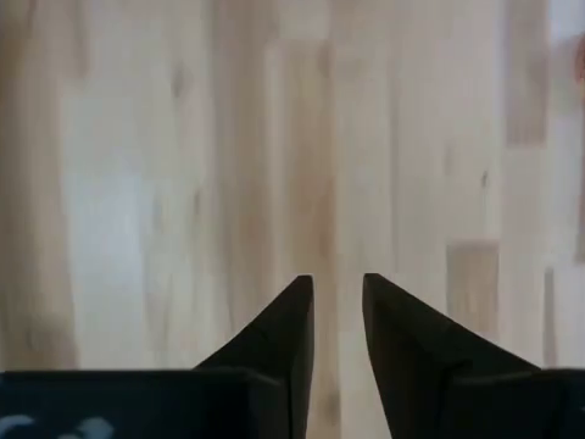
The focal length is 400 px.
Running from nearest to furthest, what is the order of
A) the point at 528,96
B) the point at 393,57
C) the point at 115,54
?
the point at 115,54 < the point at 393,57 < the point at 528,96

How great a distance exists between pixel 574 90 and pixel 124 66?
1.111 ft

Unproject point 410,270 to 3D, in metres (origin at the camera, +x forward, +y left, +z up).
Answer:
(0.295, -0.088, -0.038)

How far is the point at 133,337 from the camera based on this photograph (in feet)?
0.85

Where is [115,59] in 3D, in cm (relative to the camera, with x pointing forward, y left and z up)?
(24.8, 11.1, 10.0)

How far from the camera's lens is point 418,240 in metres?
0.29

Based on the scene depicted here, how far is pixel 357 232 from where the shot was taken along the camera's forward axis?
0.28m

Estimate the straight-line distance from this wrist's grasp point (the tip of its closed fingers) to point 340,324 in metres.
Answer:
0.19

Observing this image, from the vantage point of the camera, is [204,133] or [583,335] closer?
[204,133]

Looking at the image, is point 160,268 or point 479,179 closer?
point 160,268

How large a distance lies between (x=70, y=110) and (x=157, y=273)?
115 millimetres

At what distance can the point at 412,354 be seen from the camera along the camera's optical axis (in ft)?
0.22

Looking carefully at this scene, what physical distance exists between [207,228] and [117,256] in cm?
6.0

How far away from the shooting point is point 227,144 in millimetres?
264

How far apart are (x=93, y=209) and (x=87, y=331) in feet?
0.26

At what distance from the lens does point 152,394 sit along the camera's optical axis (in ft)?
0.12

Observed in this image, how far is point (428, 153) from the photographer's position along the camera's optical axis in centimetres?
29.1

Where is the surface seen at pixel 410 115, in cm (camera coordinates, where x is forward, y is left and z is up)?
(28.7, -8.6, 7.6)

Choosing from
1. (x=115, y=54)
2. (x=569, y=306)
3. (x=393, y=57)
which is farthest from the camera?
(x=569, y=306)

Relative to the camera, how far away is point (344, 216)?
283mm

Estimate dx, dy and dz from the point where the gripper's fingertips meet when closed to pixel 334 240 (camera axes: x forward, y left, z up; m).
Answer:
(0.173, -0.018, 0.005)

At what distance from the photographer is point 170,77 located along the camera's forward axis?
0.836 feet

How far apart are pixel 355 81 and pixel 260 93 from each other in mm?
68

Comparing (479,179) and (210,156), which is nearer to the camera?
(210,156)

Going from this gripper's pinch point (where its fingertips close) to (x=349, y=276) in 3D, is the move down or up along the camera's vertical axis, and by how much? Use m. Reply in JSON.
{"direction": "down", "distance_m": 0.021}

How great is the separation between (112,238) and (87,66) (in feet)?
0.35

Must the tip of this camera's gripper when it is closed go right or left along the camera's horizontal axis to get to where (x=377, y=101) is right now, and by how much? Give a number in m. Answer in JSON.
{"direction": "right", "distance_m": 0.048}
